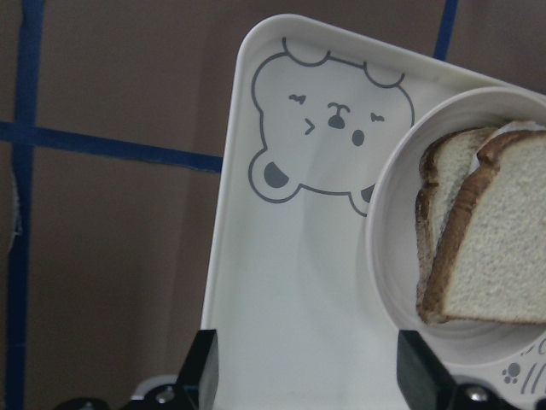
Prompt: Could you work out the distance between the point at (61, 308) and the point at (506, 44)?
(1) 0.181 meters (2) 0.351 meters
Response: (2) 0.351 meters

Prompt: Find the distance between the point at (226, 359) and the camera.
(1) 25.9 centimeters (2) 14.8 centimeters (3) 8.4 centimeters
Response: (1) 25.9 centimeters

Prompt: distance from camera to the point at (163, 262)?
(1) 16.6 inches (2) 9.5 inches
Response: (2) 9.5 inches

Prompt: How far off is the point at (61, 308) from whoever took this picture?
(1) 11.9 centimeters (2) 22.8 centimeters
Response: (2) 22.8 centimeters

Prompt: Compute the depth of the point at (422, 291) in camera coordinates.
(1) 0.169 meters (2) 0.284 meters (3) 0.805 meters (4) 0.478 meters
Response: (2) 0.284 meters

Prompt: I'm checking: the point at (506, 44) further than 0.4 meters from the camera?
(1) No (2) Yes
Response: (1) No

